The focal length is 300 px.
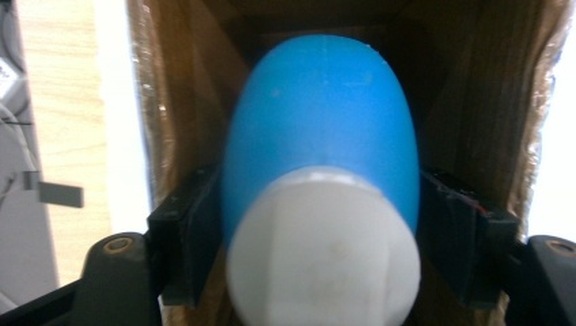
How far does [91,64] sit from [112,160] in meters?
0.087

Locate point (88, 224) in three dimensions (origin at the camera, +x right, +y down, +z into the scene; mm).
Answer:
(-202, 62, 296)

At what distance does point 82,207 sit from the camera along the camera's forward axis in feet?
0.959

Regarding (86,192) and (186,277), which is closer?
(186,277)

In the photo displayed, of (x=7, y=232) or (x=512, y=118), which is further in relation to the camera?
(x=7, y=232)

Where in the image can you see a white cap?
(324, 250)

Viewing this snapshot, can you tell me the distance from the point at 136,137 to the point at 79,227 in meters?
0.125

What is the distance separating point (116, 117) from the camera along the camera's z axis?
0.839ft

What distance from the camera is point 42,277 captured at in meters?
1.112

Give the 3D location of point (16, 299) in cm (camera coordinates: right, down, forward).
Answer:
(-105.9, 53.0, 114.7)

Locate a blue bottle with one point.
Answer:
[319,122]

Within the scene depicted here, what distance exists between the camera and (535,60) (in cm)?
7.2

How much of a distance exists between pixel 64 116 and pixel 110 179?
2.84 inches

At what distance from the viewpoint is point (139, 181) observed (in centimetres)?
26.9

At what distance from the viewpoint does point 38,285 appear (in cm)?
112.2

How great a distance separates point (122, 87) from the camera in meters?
0.248

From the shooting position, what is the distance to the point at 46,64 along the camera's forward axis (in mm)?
262

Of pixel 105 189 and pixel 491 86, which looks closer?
pixel 491 86

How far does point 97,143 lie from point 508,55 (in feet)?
1.018
